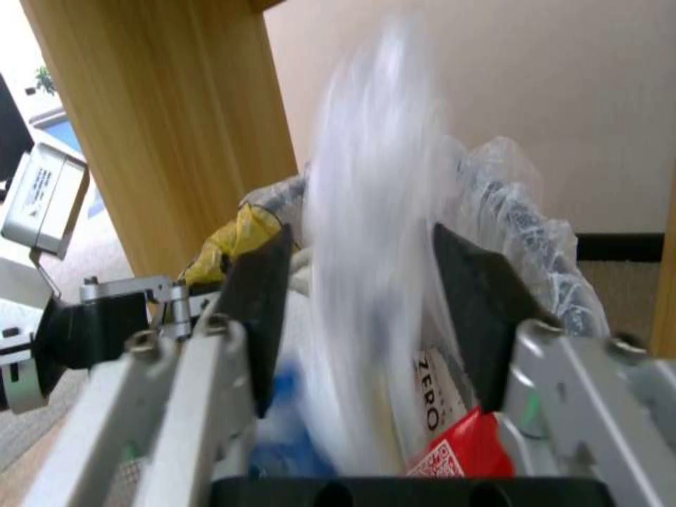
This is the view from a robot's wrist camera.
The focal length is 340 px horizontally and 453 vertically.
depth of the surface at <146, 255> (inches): 20.5
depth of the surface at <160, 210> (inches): 21.1
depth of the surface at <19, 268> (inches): 6.5
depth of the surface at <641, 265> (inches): 31.0
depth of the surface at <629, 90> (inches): 27.0
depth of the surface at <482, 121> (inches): 33.3
